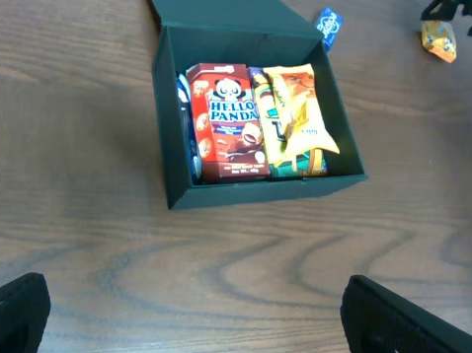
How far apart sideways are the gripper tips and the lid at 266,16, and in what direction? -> Something like 9.1 centimetres right.
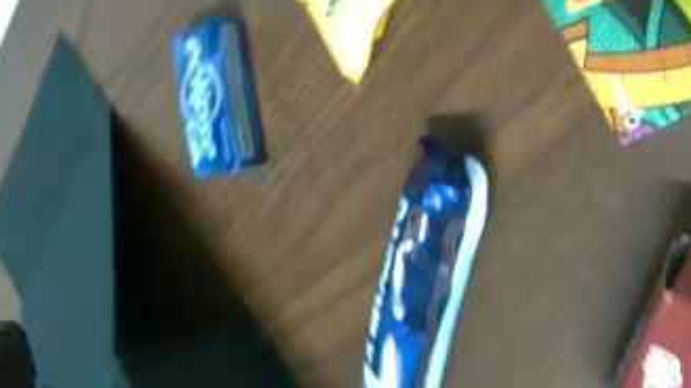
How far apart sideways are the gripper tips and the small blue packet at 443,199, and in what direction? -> Something like 3.2 centimetres right.
